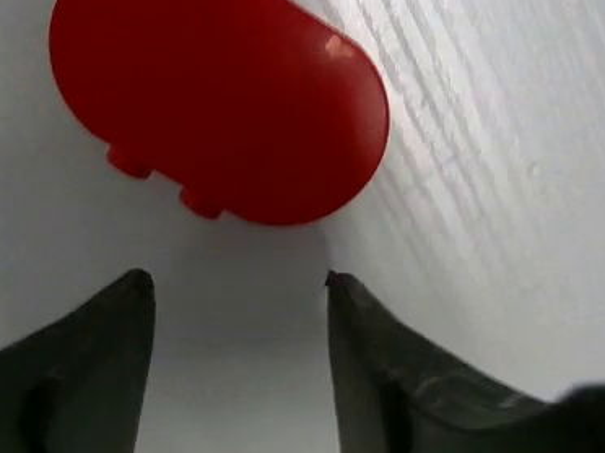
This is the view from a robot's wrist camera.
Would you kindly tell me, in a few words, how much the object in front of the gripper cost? Can't tell from the photo
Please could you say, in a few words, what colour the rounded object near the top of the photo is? It's red
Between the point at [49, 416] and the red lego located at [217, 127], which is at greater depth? the red lego located at [217, 127]
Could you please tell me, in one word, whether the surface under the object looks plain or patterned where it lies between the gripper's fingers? Plain
